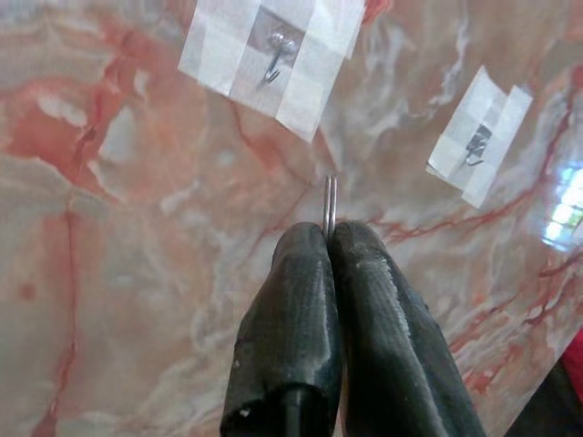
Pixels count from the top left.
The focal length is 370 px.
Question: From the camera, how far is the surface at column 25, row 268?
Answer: 9.0 in.

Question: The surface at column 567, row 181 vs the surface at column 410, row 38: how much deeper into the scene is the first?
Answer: Close to 6.6 in.

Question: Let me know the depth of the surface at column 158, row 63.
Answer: The surface at column 158, row 63 sits about 8.4 in away.

